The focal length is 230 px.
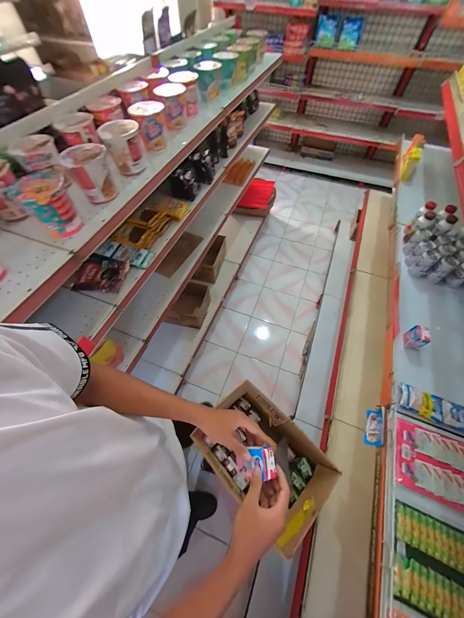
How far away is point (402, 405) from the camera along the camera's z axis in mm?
663

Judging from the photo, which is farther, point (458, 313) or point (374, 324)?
point (374, 324)

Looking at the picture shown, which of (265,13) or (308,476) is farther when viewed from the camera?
(265,13)

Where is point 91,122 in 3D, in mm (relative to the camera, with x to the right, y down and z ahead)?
(-404, -539, 668)

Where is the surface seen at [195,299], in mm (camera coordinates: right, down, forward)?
(-228, -57, 1441)

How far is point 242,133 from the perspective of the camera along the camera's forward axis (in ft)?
4.505

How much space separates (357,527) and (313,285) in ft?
4.673

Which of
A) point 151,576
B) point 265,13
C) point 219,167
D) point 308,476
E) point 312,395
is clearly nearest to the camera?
point 151,576

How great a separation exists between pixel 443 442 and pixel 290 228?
2101 mm

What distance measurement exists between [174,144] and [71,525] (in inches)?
38.03

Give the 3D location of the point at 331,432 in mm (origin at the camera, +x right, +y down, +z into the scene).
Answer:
(412, 511, 959)

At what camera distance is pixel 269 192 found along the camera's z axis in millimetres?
2048

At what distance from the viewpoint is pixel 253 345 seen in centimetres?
161.0

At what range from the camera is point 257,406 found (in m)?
0.855

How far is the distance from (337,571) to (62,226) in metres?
1.325

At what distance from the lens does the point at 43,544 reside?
19.5 cm

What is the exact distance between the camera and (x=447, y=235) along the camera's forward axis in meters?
0.918

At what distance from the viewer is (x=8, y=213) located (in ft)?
1.887

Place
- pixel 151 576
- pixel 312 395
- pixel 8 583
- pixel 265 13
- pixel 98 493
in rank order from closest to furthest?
pixel 8 583
pixel 98 493
pixel 151 576
pixel 312 395
pixel 265 13

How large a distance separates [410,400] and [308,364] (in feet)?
2.560

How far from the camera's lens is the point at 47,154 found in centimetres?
59.9

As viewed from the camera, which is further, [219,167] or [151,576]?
[219,167]

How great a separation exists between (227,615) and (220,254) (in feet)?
5.752
